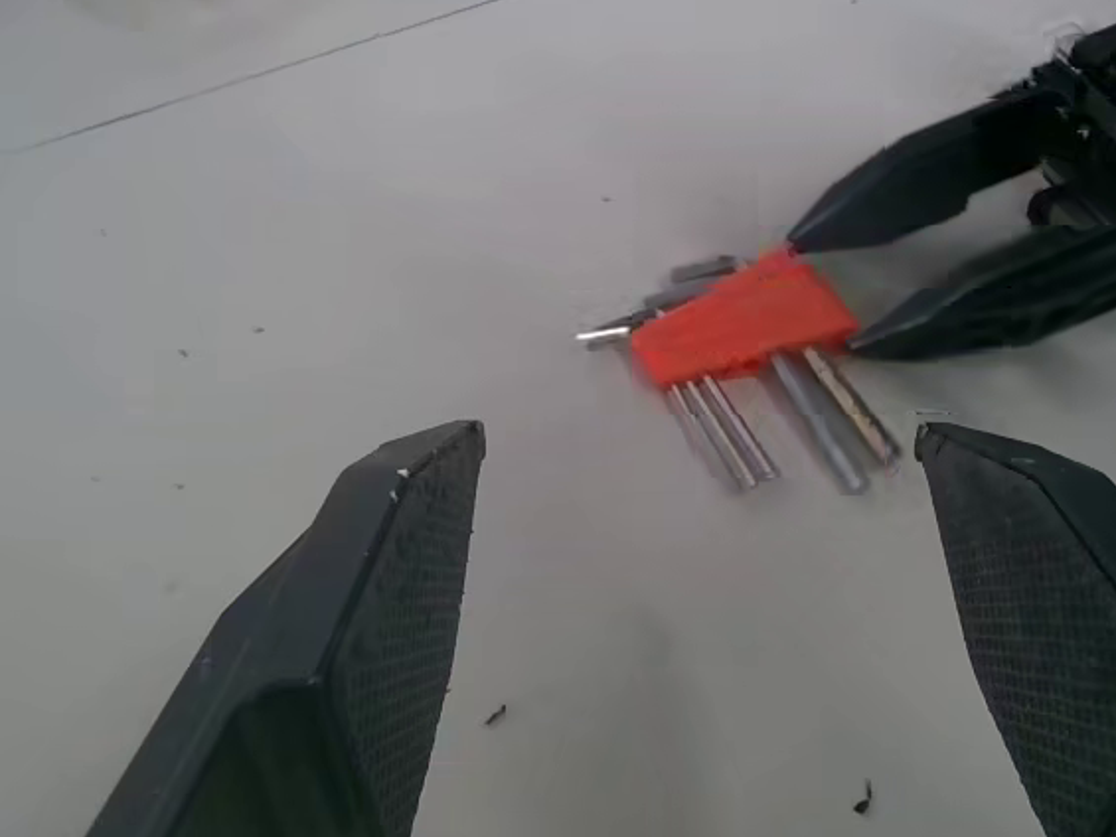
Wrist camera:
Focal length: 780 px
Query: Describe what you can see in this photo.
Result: A red-orange holder with several thin metal pieces sticking out of it is near the middle of a pale, plain surface. Two black pointed fingers reach in from the right and meet the holder, while two larger dark jaws with textured inner faces frame the bottom of the view. A few small dark specks are scattered on the surface, and a thin line crosses the upper left.
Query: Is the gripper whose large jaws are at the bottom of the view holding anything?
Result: No, its jaws are open and empty.
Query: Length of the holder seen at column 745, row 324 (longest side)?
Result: 5.0cm
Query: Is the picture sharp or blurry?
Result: The picture is rather soft and blurry, with little fine detail.
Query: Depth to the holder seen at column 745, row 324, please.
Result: 17.9cm
